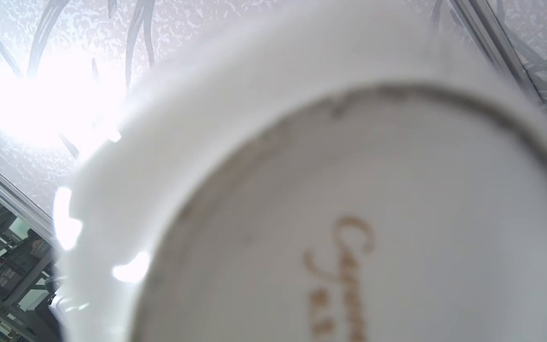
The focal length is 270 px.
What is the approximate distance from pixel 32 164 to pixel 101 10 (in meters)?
0.390

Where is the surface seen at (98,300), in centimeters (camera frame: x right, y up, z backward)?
(-3.6, -2.5, -5.2)

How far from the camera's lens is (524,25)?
555 millimetres

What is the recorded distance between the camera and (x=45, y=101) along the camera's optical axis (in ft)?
1.921

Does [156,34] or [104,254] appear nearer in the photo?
[104,254]

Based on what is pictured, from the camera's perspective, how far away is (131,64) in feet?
1.906

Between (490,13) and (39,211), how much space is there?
3.598 feet

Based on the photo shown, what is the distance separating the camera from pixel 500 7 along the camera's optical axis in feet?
1.851

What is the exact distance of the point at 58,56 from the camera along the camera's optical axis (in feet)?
1.850

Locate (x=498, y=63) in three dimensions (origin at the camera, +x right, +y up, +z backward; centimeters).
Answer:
(46.3, 20.8, -62.2)

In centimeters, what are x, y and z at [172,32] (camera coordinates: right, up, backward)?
(-21.9, 27.7, -57.3)

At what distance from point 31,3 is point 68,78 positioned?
0.151m

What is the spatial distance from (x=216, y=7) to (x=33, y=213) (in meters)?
0.650

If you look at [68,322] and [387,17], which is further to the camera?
[387,17]

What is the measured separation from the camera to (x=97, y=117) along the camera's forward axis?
604 millimetres

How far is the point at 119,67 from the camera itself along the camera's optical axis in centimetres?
58.1

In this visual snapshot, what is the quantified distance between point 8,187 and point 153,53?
49.3cm

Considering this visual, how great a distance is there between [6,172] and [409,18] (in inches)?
39.22

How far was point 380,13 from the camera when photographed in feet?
1.924

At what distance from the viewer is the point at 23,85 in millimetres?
573
